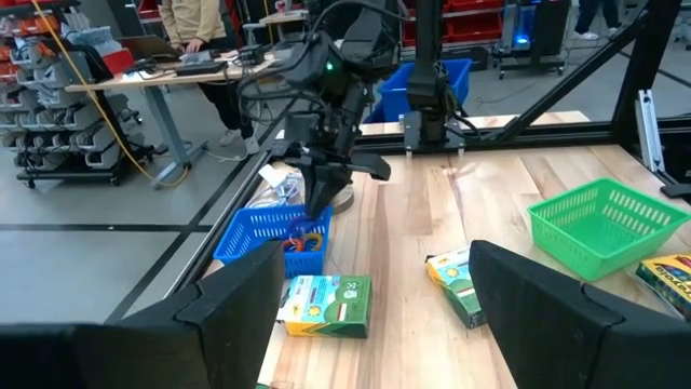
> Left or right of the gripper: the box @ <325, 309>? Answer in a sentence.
In this image, the box @ <325, 309> sits on the gripper's left.
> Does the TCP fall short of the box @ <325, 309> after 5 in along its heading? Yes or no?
yes
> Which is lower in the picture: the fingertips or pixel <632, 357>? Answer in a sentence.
Pixel <632, 357> is lower in the picture.
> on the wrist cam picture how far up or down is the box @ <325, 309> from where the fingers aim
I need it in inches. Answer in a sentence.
From the hand camera's perspective, the box @ <325, 309> is offset from the gripper centerline by 8.1 in down.
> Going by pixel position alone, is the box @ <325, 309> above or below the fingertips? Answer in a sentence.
The box @ <325, 309> appears below the fingertips in the photo.
